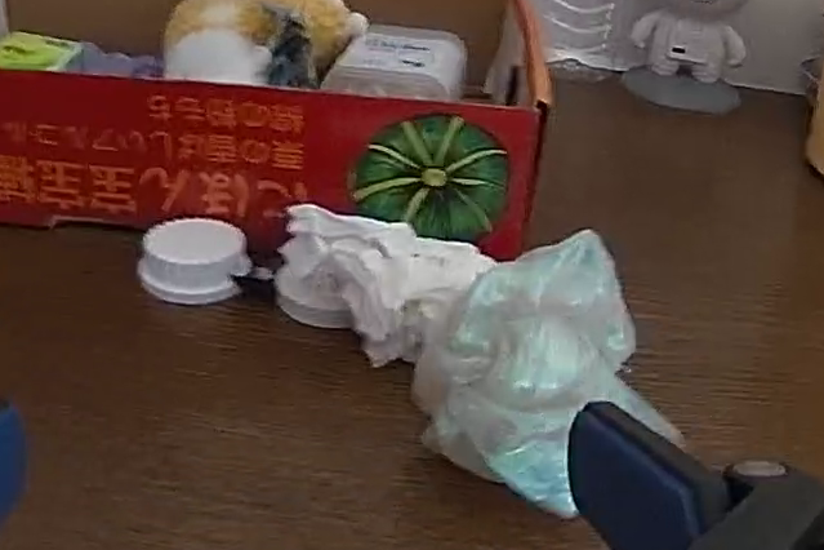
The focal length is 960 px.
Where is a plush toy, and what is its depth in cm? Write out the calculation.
Pixel: (261, 26)
Edges: (165, 23), (361, 35)
Apparent size = √((361 - 165)² + (35 - 23)²) = 196 px
Physical size ≈ 10.5 cm
Distance from the camera = focal length × physical size / apparent size = 960 × 10.5 / 196 = 51.4 cm
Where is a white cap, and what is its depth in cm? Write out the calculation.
Pixel: (191, 264)
Edges: (138, 262), (252, 262)
Apparent size = 252 - 138 = 114 px
Physical size ≈ 4.1 cm
Distance from the camera = focal length × physical size / apparent size = 960 × 4.1 / 114 = 34.5 cm
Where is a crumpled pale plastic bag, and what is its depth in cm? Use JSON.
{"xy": [539, 354], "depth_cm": 23.7}
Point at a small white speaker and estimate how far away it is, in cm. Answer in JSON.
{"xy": [686, 4], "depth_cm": 55.5}
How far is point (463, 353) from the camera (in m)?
0.25
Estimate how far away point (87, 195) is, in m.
0.37
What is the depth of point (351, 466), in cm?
26.0
